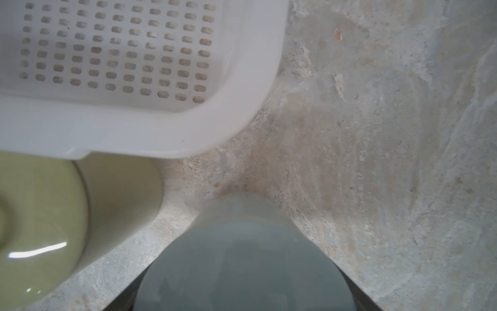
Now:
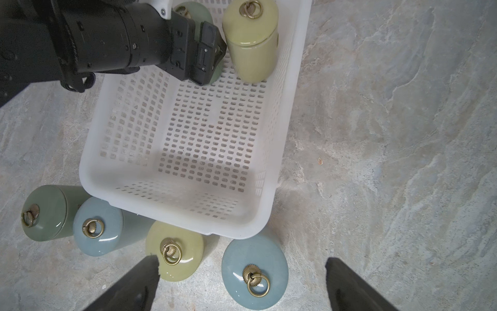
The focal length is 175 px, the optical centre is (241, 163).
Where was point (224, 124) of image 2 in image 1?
out of view
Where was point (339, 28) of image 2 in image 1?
out of view
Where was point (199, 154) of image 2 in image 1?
[106, 34]
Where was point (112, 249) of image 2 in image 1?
out of view
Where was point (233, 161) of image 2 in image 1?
[178, 43]
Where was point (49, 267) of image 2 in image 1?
out of view
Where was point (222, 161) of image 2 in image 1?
[156, 45]
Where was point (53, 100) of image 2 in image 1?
out of view
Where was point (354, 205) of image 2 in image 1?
[395, 109]
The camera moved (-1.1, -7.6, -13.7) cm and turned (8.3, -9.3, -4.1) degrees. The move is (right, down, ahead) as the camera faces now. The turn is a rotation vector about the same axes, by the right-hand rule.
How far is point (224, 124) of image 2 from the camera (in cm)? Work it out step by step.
Match in image 1: out of view, so can't triangulate
Estimated depth ≈ 33.0 cm
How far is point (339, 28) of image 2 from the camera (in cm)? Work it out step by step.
Match in image 1: out of view, so can't triangulate
Estimated depth ≈ 32.0 cm
